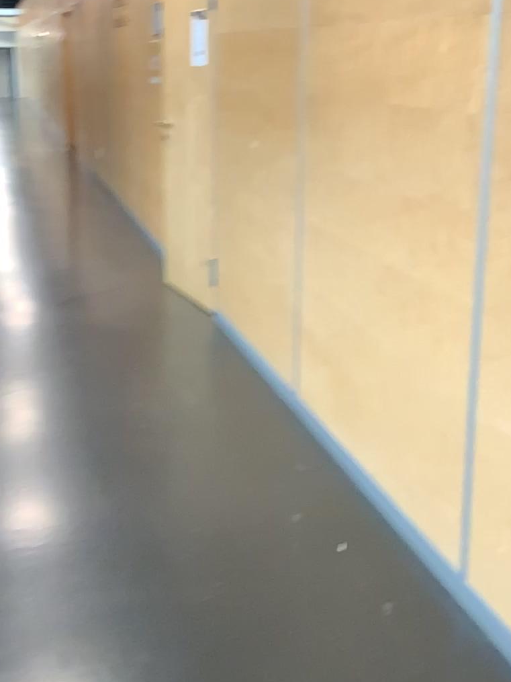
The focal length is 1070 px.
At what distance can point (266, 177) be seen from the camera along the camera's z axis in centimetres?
436

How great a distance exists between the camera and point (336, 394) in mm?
3621

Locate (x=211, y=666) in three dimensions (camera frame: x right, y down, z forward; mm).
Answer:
(-110, 797, 2654)

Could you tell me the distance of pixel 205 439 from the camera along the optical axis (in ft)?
13.5

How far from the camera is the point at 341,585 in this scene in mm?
3063

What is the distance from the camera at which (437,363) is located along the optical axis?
2.93 m

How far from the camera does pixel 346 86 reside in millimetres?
3533

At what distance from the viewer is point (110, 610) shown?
2897 millimetres

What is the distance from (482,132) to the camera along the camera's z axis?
255cm

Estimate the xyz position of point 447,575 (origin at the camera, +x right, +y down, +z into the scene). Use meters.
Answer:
(0.53, 0.65, 3.02)

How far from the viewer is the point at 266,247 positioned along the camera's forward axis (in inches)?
175
